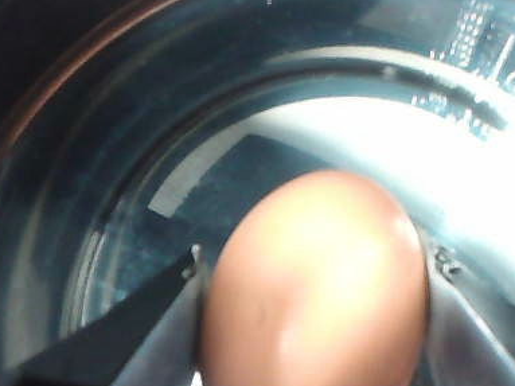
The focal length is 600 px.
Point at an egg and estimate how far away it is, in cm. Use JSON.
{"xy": [316, 308], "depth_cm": 9.8}
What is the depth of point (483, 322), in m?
0.099
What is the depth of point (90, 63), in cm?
13.8
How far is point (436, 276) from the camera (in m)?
0.116
